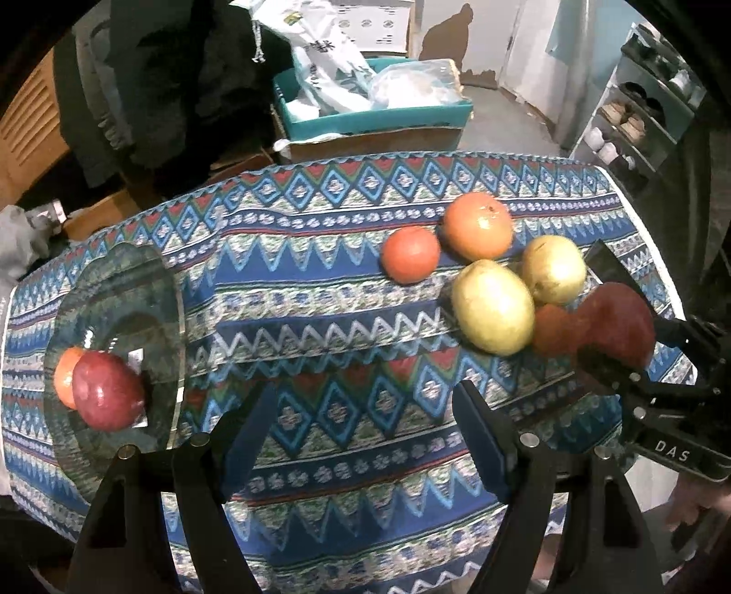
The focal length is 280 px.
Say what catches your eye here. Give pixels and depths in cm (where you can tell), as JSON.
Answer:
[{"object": "small russet fruit", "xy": [555, 331], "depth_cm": 18.6}, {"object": "teal box", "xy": [375, 121], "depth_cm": 39.0}, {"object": "glass plate", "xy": [151, 293]}, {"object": "small orange fruit", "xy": [64, 377]}]

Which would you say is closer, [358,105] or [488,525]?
[488,525]

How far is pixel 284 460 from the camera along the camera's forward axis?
15.6 centimetres

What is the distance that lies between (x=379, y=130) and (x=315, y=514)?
51.4cm

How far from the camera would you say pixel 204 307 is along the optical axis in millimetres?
213

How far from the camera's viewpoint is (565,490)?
5.5 centimetres

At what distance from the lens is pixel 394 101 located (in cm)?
40.8

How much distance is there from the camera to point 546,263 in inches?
7.79

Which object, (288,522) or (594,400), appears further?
(594,400)

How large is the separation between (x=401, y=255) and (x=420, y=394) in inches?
4.09

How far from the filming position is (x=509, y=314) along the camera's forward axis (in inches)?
6.91

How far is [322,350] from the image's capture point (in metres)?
0.199

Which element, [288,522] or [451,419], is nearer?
[288,522]

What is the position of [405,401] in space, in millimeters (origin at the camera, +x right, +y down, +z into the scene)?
(31, 68, 194)

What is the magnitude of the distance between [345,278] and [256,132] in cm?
61.4

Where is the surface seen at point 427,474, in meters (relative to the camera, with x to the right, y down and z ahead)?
(0.046, 0.118, 0.170)

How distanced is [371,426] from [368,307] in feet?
0.299

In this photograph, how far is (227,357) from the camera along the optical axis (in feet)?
0.579
